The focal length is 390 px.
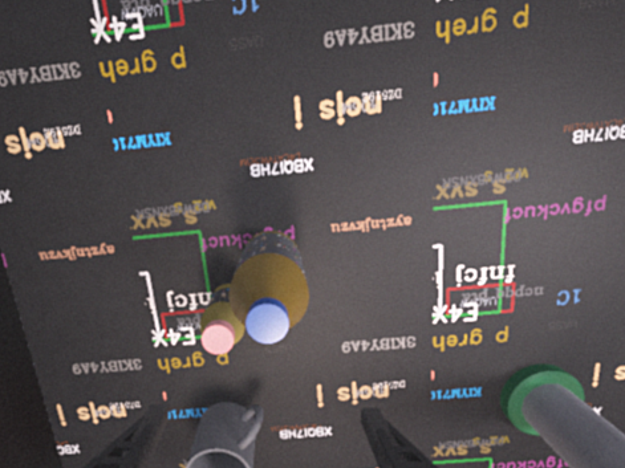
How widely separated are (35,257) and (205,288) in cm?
20.1

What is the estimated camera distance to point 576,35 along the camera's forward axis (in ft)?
1.403

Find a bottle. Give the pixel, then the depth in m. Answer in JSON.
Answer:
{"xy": [270, 287], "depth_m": 0.289}

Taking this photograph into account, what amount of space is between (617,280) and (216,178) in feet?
1.546

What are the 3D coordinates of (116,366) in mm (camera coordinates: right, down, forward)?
(-247, 167, 449)

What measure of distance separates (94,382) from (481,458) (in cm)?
51.4

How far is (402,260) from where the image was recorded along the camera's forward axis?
1.496 ft

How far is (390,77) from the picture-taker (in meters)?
0.417

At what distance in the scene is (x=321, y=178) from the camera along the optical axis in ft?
1.410

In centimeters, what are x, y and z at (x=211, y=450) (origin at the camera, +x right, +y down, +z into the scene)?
(-10.9, 23.4, 39.0)

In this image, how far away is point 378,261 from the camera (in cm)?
45.4

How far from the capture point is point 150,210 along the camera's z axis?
0.418 meters

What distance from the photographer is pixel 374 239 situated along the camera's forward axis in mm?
448

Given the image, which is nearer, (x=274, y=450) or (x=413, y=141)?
(x=413, y=141)

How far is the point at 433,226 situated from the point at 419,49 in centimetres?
18.1

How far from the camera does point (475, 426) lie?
1.666ft
